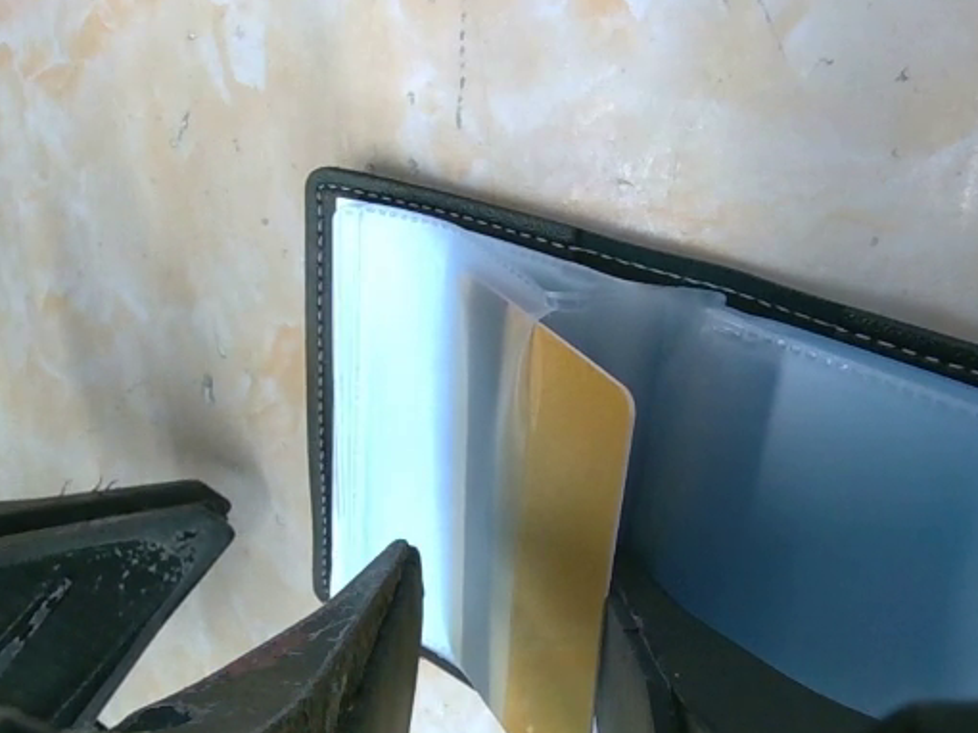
Operator: Tell me the distance from the camera to the tan-gold credit card @ (560, 532). Answer in cm. A rough figure will do.
Robot: 13
